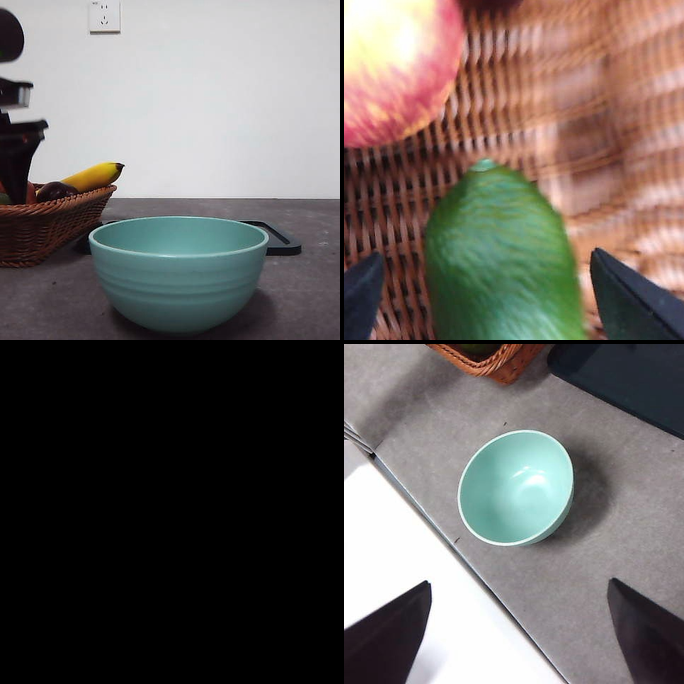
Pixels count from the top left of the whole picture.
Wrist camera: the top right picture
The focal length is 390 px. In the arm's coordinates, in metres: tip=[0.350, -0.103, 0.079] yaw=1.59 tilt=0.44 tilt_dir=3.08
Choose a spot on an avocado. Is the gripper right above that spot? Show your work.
Avocado: at (504, 275)
Going straight down, the gripper lands at: (491, 261)
Gap right in the picture ~ 0.003 m
Gap up in the picture ~ -0.003 m
Picture right, in the arm's axes = (cos(yaw), sin(yaw)) = (cos(1.59), sin(1.59)) = (-0.019, 1.000)
Picture up, in the arm's axes = (-sin(yaw), cos(yaw)) = (-1.000, -0.019)
Move = gap right * picture right + gap up * picture up = 0.003 * (-0.019, 1.000) + (-0.003) * (-1.000, -0.019) = (0.003, 0.003) m
New position = tip + move = (0.350, -0.103) + (0.003, 0.003) = (0.353, -0.100) m
Length of the move = sqrt(0.003**2 + 0.003**2) = 0.004 m
Lined up (within 0.02 m)? 0.004 < 0.02, so yes
